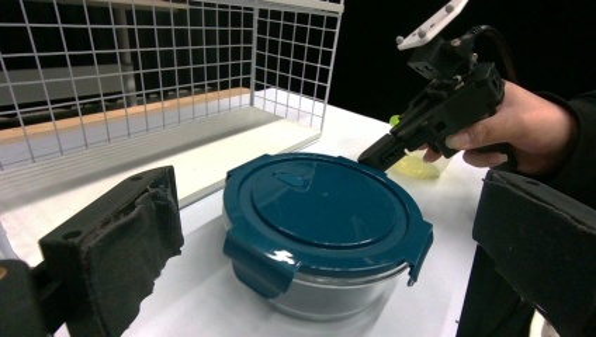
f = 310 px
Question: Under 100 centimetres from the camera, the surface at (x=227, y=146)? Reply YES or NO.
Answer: YES.

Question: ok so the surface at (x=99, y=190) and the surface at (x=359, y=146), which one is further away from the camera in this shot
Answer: The surface at (x=359, y=146).

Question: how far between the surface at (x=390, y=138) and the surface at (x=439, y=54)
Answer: 8.0 centimetres.

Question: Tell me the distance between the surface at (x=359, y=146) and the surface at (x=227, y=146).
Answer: 21.4 centimetres.

